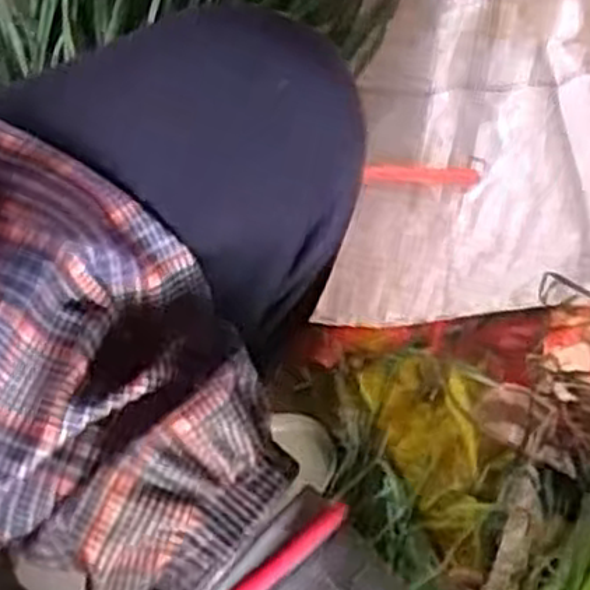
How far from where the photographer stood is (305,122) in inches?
15.38

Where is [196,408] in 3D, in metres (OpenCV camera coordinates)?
(-0.034, 0.040, 0.352)

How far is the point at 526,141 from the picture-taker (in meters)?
0.826

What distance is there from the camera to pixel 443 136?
34.09 inches

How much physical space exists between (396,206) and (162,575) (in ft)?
1.714

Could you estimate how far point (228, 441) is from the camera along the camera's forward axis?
0.358 meters

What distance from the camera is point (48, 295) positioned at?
1.166 feet

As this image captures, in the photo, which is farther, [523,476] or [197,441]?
[523,476]

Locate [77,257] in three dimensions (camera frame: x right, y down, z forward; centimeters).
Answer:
(-7.9, -1.4, 36.0)

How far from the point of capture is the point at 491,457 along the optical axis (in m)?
0.741

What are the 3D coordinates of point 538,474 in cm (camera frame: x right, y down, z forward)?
(16.0, 11.7, 64.7)

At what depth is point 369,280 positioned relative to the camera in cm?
78.9

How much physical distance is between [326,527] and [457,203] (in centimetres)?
50.6

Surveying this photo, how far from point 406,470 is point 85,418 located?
44.1 cm

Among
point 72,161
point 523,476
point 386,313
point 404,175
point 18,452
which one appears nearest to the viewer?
point 18,452

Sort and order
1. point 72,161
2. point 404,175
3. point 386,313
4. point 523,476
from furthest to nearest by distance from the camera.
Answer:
point 404,175
point 386,313
point 523,476
point 72,161

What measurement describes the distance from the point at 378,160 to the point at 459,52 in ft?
0.464

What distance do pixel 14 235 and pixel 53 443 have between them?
2.95 inches

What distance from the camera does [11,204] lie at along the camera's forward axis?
14.63 inches

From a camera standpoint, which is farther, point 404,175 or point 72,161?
point 404,175

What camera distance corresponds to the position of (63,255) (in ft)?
1.157

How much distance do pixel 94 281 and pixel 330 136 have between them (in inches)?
4.29
